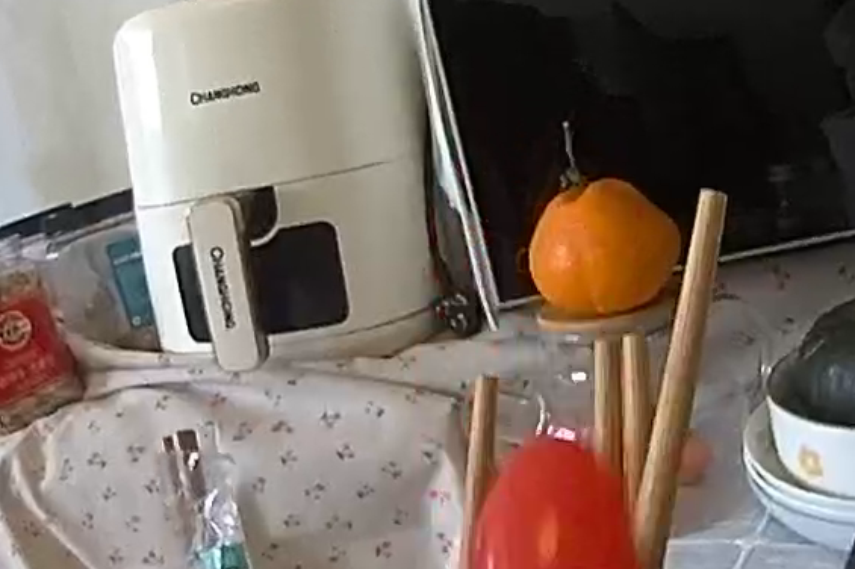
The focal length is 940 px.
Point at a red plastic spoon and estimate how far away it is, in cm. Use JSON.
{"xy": [551, 554], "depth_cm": 12.2}
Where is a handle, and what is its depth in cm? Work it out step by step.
Position in the image: (215, 226)
Edge pixels: (209, 199), (243, 370)
Size in pixels = √((243 − 209)² + (370 − 199)²) = 174 px
Physical size ≈ 11.4 cm
Depth = focal length × physical size / size in pixels = 940 × 11.4 / 174 = 61.6 cm
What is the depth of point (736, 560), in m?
0.468
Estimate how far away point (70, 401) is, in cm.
69.4
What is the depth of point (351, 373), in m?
0.635
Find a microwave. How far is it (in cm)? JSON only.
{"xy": [771, 27], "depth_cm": 54.1}
